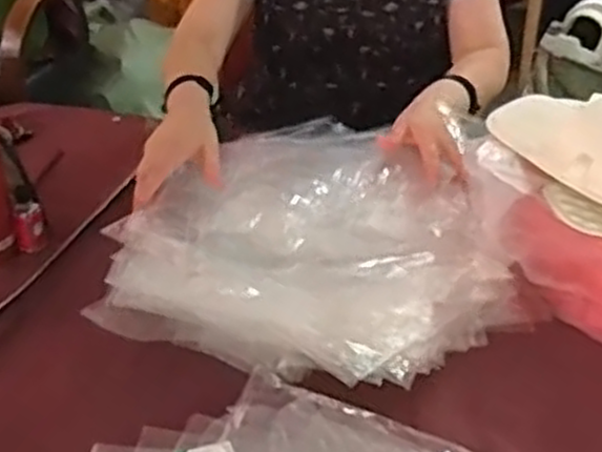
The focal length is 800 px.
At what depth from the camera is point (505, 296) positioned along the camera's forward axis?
32.90 inches

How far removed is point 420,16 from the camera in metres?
1.17

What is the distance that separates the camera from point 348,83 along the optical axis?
1.20m

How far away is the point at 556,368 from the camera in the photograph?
2.632 ft

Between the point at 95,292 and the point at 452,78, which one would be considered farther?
the point at 452,78

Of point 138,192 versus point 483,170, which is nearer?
point 483,170

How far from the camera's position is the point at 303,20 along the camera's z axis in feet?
3.83

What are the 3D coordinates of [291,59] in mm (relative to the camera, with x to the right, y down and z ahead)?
(-16, -254, 1207)

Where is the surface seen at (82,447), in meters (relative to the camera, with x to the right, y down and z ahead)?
(-0.193, 0.194, 0.696)

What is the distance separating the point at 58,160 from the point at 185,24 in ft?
0.91

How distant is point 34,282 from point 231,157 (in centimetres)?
29.5

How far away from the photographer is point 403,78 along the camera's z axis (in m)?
1.21

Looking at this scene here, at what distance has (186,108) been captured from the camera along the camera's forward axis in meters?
0.98

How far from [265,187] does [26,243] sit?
28.8 centimetres

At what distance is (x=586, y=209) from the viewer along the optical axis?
0.81m

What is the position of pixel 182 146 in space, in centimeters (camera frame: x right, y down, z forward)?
(-14.3, -9.5, 93.8)

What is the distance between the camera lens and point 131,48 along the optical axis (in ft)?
6.64

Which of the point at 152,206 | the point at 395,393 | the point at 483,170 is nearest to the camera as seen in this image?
the point at 395,393

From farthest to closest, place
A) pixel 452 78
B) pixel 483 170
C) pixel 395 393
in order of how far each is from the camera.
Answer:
pixel 452 78, pixel 483 170, pixel 395 393

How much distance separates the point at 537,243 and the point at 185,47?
589 millimetres

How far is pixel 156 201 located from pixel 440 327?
0.36 metres

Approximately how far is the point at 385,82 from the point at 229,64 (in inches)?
10.28

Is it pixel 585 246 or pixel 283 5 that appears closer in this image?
pixel 585 246
